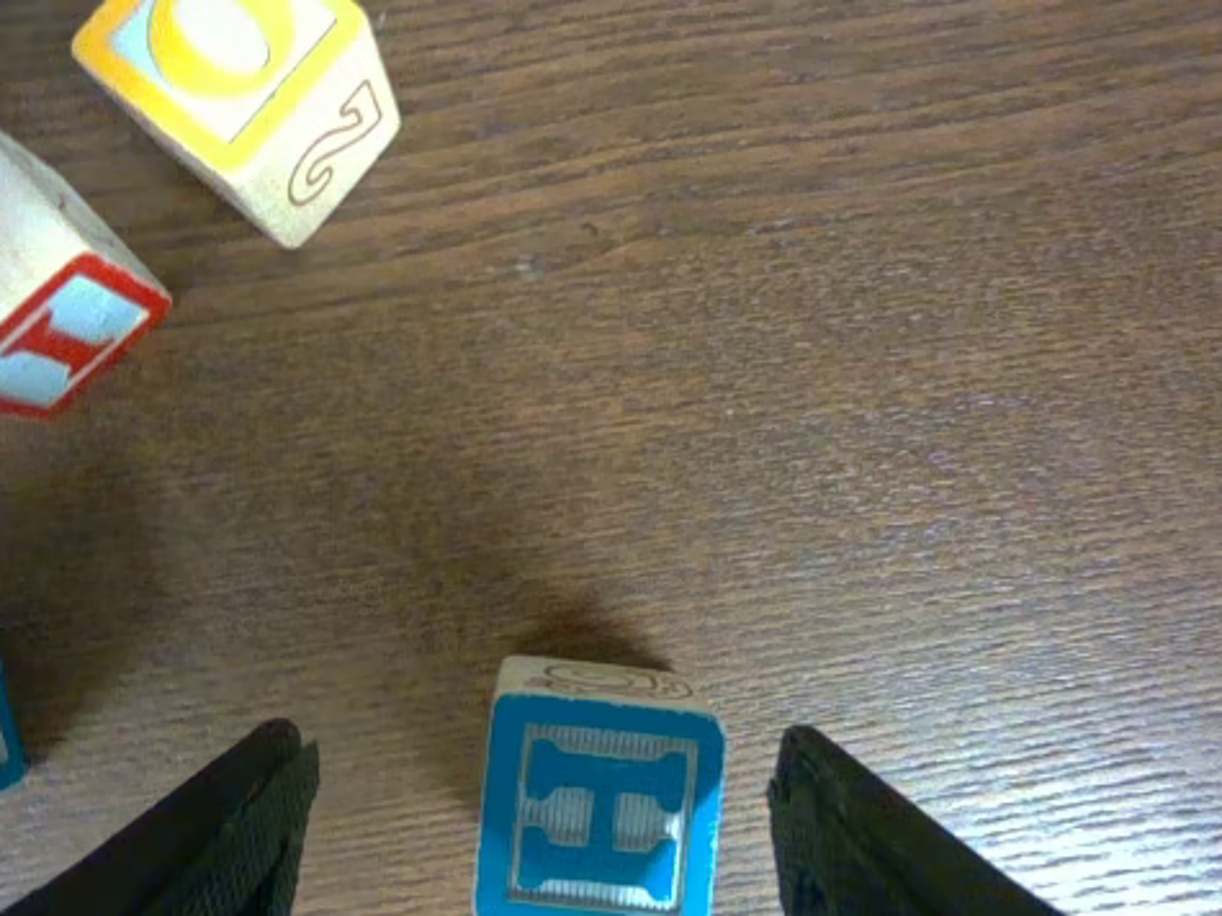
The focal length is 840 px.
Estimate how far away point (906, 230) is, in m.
0.144
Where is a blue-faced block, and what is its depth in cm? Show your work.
Location: (608, 737)
Endpoints: (484, 788), (719, 810)
Size in the image = √((719 - 484)² + (810 - 788)²) = 236 px
Real size ≈ 2.9 cm
Distance = focal length × real size / size in the image = 840 × 2.9 / 236 = 10.3 cm
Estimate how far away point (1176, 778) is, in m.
0.136
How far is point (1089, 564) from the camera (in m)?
0.139
